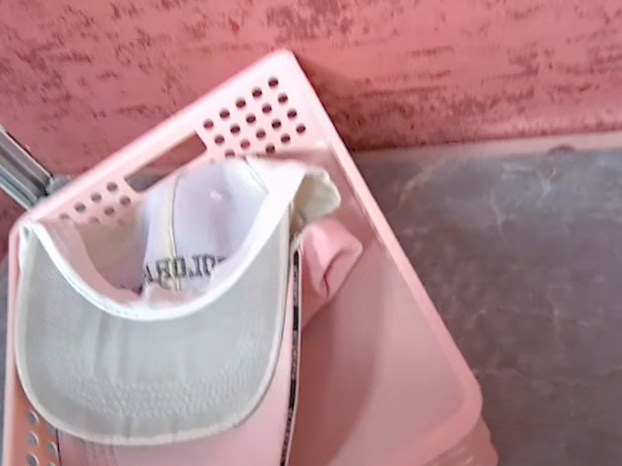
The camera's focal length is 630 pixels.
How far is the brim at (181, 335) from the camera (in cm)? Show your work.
Real size ~ 17.3 cm
Edges: (17, 344), (284, 331)
Size in pixels = sqrt((284 - 17)**2 + (344 - 331)**2) = 267 px
Depth = focal length * real size / size in pixels = 630 * 17.3 / 267 = 40.8 cm
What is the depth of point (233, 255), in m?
0.436
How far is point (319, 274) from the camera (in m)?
0.402
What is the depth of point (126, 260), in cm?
46.2
